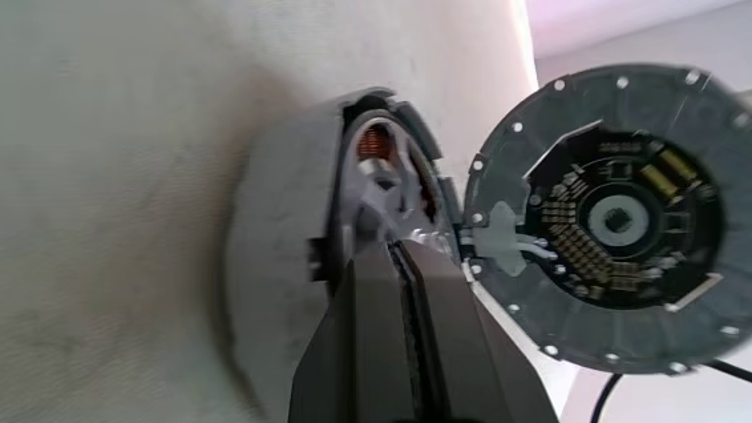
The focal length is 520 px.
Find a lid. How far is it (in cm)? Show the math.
Pixel: (614, 194)
Edges: (610, 67), (610, 370)
Apparent span = 370 - 67 = 303 px
Actual span ≈ 8.2 cm
Distance = focal length * actual span / apparent span = 520 * 8.2 / 303 = 14.1 cm
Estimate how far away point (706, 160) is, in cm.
13.0
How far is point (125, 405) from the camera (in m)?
0.10
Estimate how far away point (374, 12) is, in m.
0.23
